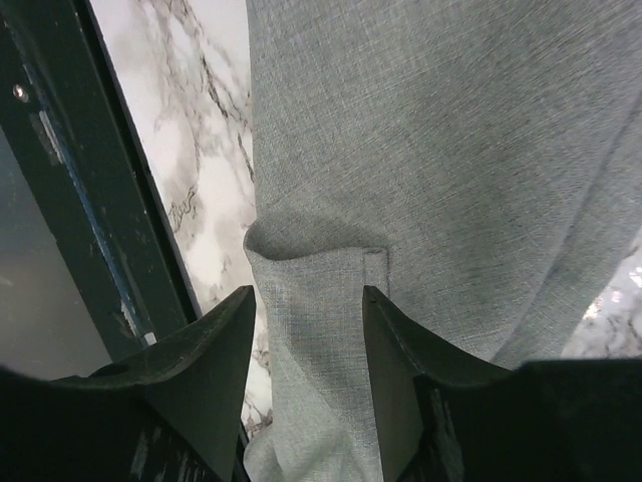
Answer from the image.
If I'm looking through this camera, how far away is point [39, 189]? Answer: 30.5 centimeters.
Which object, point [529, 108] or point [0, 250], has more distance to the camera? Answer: Point [0, 250].
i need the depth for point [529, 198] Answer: 14.2 centimeters.
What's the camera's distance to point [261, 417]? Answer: 30.7 centimeters.
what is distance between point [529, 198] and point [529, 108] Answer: 3.1 centimeters.
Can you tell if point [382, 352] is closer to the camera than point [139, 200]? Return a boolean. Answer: True
